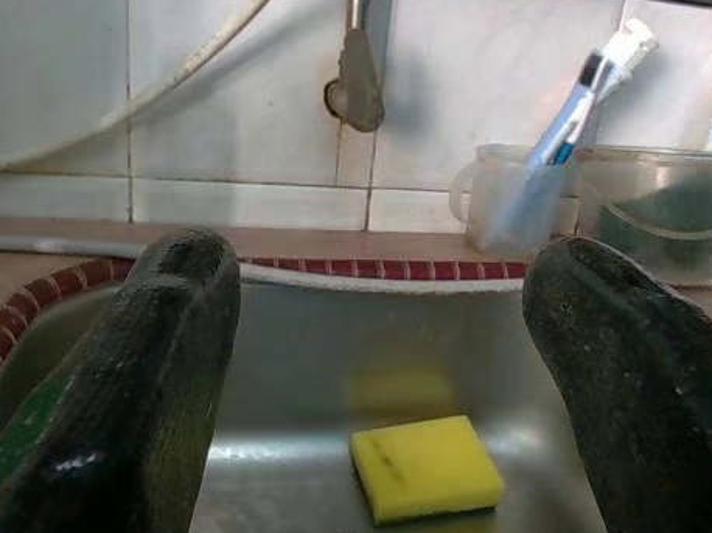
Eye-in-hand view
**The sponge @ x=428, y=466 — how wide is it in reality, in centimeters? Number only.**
7.1

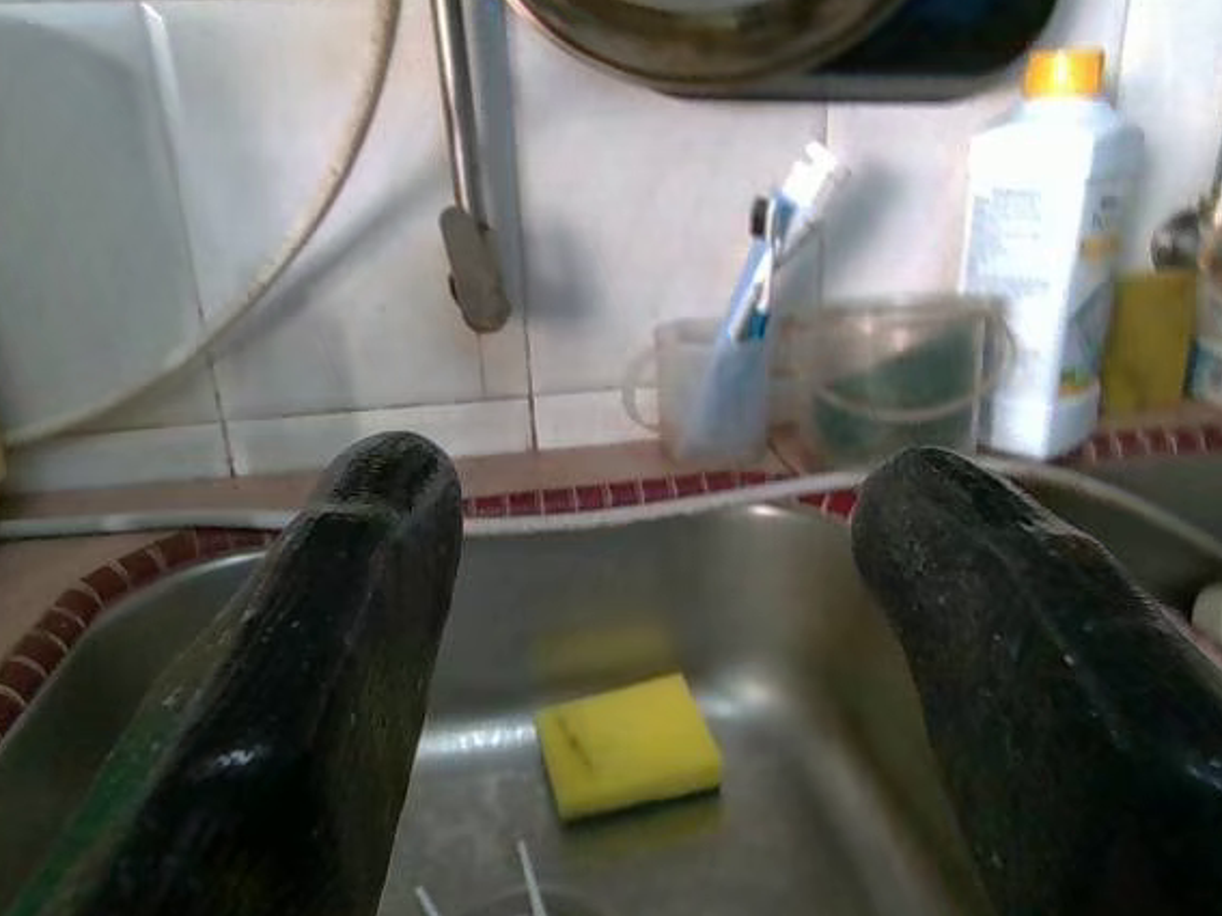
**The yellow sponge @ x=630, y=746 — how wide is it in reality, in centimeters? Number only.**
9.5

